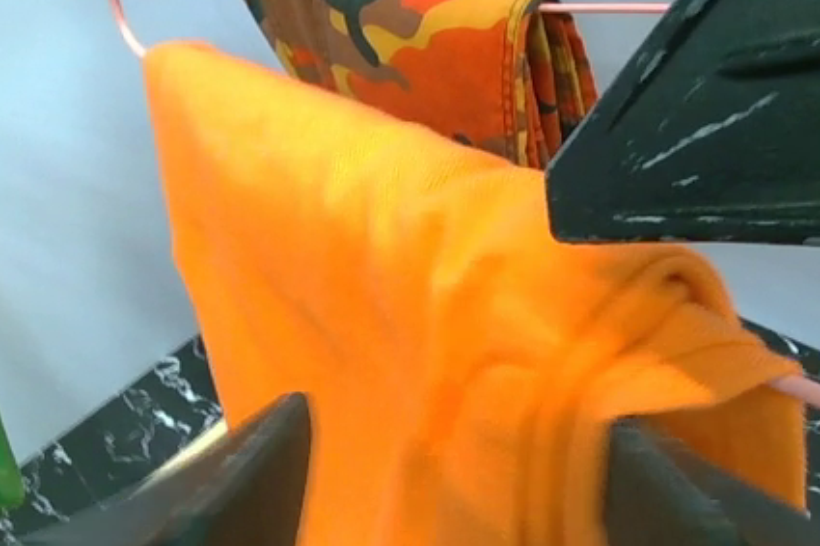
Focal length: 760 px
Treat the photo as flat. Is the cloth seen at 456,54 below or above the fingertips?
above
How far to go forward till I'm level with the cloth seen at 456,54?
321 millimeters
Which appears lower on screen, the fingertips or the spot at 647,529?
the spot at 647,529
